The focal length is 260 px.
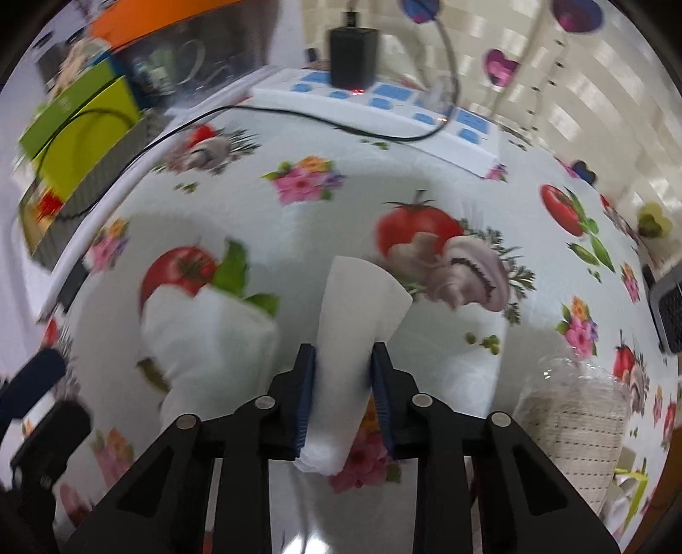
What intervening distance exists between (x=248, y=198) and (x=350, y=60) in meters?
0.16

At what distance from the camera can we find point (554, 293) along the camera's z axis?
0.15m

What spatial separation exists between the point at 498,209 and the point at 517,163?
0.10 metres

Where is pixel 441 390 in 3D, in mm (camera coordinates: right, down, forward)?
(54, 56, 124)

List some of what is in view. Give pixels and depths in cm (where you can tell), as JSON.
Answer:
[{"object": "folded white cloth", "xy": [358, 307], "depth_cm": 11.6}, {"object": "wrapped beige roll", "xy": [570, 425]}]

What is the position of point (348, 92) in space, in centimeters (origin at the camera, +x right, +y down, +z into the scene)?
(0.9, -18.4, 20.0)

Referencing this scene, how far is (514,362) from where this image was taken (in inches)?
5.07

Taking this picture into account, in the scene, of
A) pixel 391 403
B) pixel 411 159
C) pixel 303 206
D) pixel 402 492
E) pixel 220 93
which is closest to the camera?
pixel 391 403

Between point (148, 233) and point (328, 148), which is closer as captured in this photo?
point (148, 233)

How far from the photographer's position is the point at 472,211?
17.4cm

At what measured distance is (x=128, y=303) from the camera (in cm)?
14.0

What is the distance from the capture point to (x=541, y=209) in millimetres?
184

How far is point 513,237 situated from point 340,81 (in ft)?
0.68

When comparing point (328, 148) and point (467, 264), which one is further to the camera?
point (328, 148)

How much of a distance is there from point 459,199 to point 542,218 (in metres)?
0.09

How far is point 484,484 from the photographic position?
4.9 cm

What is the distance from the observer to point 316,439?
0.10m

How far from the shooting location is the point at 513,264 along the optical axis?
157mm
